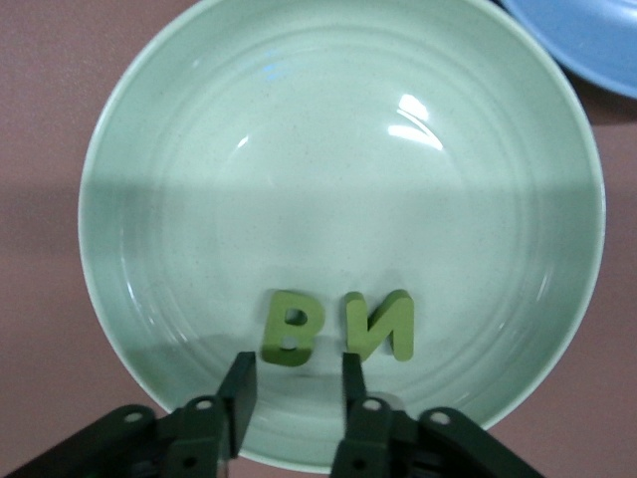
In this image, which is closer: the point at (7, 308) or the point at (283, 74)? the point at (283, 74)
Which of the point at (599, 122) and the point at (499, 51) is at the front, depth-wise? the point at (499, 51)
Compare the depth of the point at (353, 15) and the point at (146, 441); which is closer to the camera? the point at (146, 441)
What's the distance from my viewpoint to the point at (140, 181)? 15.3 cm
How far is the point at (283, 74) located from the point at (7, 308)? 16.6 cm
